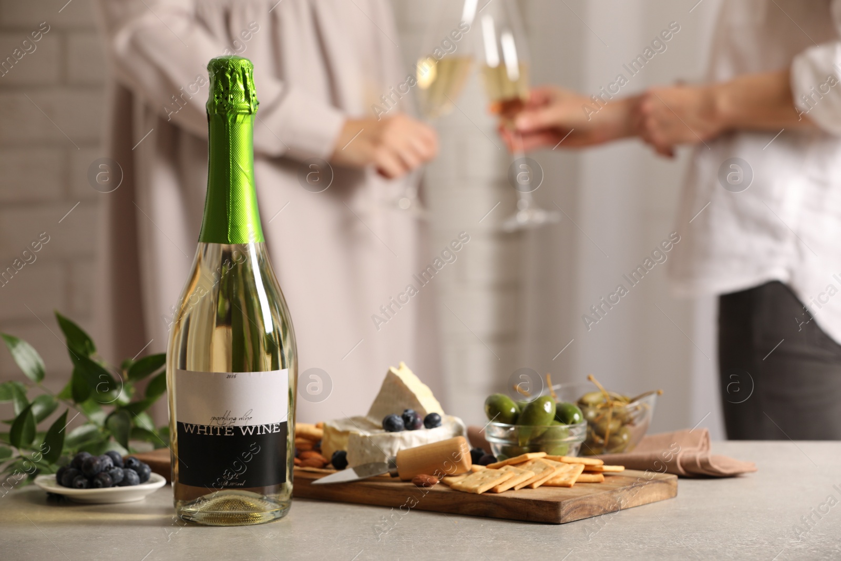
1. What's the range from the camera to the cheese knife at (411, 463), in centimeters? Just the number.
93.6
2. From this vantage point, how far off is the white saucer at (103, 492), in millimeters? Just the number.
927
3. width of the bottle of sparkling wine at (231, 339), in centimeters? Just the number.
8.2
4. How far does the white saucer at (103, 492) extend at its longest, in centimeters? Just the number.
9.1
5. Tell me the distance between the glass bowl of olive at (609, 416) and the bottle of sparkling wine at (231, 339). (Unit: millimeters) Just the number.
334
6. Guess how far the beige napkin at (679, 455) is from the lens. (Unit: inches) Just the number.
40.2
